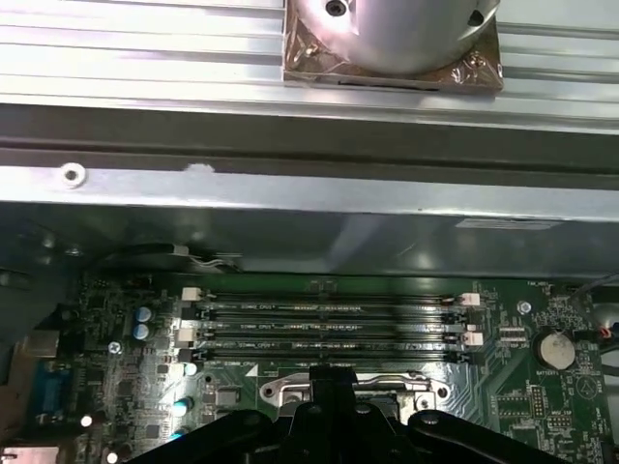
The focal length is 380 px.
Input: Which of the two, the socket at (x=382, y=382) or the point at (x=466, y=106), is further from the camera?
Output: point at (x=466, y=106)
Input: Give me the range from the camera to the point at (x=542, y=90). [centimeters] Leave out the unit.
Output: 28.7
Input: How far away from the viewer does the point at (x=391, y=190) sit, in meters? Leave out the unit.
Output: 0.074
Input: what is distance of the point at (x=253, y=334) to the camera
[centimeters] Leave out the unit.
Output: 21.0
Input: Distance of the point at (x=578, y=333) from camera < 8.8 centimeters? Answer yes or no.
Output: no
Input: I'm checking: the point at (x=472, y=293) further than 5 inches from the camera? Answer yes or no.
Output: yes
